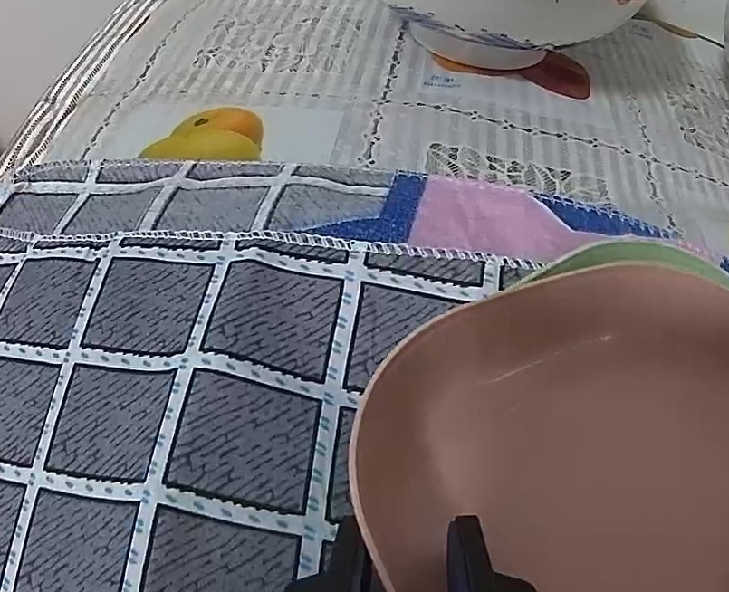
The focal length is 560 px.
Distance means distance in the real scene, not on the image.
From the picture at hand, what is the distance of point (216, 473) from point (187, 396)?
2.4 cm

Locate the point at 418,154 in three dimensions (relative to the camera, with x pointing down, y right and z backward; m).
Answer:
(-0.058, 0.021, -0.219)

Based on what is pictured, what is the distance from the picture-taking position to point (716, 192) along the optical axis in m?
0.223

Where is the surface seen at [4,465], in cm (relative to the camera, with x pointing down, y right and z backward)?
(4.5, -10.9, -13.7)

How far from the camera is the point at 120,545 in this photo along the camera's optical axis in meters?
0.121

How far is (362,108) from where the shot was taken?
0.236m

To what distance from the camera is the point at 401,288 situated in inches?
6.77

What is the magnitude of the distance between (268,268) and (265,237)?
1.3cm

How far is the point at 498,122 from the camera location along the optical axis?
9.29 inches

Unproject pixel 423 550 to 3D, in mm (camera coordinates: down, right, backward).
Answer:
(58, 13, -117)

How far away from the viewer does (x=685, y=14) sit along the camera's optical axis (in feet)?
1.053

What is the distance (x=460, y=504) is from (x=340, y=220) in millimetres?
101

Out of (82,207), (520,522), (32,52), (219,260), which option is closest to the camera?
(520,522)

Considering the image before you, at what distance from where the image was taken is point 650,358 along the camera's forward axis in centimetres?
14.6

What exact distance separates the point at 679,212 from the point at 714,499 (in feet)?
0.431

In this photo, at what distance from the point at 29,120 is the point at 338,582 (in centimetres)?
27.4

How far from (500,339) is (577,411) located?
29mm

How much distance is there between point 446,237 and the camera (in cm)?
18.2

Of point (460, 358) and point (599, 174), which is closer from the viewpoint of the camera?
point (460, 358)

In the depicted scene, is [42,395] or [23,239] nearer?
[42,395]

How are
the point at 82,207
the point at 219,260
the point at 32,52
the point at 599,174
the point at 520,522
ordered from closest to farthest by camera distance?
the point at 520,522 → the point at 219,260 → the point at 82,207 → the point at 599,174 → the point at 32,52

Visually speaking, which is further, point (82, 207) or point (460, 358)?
point (82, 207)

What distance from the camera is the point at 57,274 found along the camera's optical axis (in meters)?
0.176
